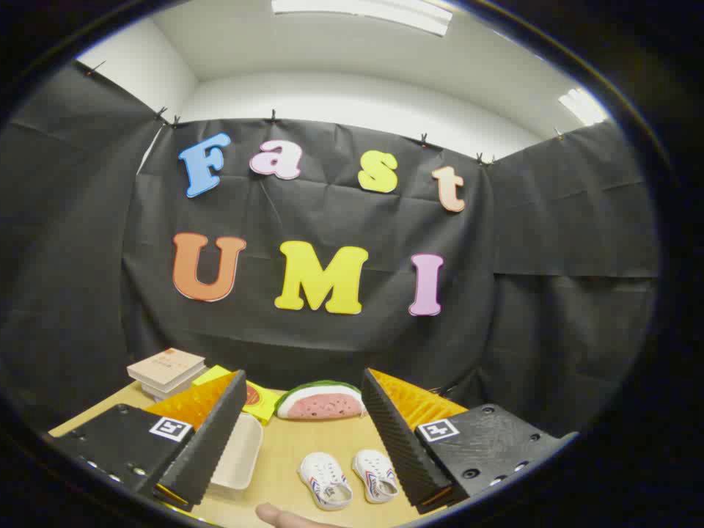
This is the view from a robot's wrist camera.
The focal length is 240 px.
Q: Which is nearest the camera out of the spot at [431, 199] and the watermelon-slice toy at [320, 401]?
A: The watermelon-slice toy at [320, 401]
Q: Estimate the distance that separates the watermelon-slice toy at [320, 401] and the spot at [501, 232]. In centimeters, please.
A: 124.1 centimeters
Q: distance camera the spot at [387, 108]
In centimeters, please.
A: 111.3 centimeters
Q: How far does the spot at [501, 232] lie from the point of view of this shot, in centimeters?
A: 109.9 centimeters
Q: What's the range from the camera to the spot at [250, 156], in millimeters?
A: 924 millimeters
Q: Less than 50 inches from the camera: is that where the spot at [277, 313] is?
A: Yes
